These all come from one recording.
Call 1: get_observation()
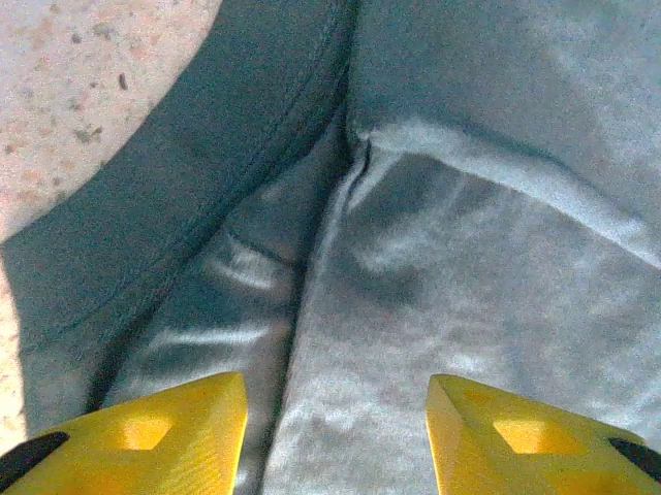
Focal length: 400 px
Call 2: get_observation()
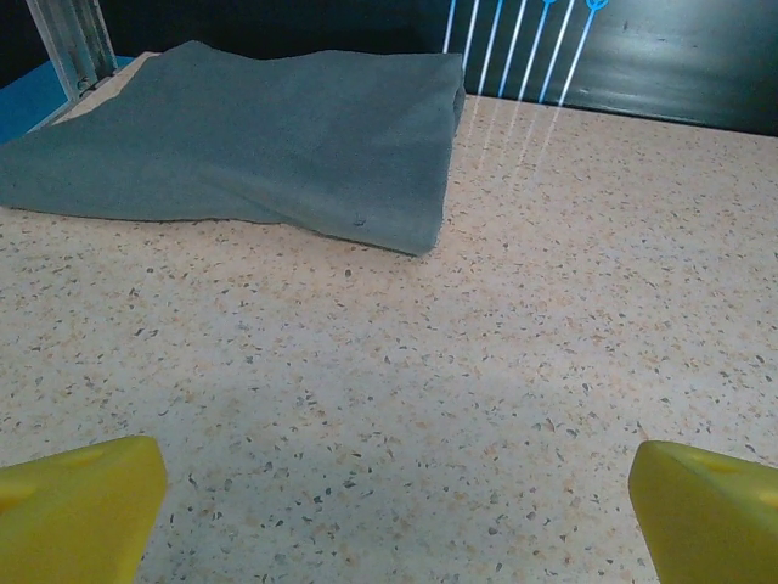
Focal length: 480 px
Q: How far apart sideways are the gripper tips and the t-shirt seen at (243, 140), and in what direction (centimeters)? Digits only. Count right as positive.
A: -8.3
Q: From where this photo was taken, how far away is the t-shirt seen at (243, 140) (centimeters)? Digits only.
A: 25.3
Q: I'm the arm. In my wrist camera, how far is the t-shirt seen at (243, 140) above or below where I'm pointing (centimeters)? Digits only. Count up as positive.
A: 3.0
